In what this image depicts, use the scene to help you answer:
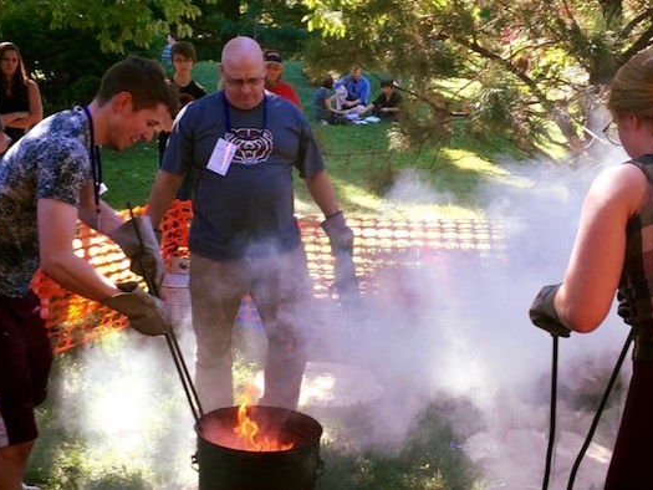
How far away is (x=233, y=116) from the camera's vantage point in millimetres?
4241

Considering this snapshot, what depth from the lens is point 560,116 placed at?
17.1ft

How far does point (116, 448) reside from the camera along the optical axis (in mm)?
4676

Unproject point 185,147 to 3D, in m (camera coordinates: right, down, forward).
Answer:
(-0.71, -0.50, 4.28)

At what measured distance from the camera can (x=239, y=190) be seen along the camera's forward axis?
4.23m

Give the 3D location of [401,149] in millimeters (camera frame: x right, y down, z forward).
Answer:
(518, -663, 5943)

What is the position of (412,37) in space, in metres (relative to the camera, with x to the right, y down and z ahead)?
(0.54, -1.31, 5.41)

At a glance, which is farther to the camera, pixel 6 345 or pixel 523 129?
pixel 523 129

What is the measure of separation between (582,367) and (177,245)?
3.79 m

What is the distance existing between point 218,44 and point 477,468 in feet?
63.8

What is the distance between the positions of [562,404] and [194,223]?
2441mm

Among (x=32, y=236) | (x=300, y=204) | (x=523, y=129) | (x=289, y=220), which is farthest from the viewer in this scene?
(x=300, y=204)

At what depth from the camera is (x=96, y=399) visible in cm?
527

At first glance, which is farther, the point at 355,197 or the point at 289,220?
the point at 355,197

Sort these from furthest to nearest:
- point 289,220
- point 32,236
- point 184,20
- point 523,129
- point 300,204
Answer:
1. point 184,20
2. point 300,204
3. point 523,129
4. point 289,220
5. point 32,236

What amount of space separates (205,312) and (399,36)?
7.30ft

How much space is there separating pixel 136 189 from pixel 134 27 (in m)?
2.36

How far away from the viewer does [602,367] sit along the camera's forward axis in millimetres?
4906

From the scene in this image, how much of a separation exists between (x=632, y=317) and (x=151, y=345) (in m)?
4.35

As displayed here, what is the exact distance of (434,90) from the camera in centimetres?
568

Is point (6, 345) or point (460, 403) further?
point (460, 403)

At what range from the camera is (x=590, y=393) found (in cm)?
497

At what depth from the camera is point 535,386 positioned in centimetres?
536
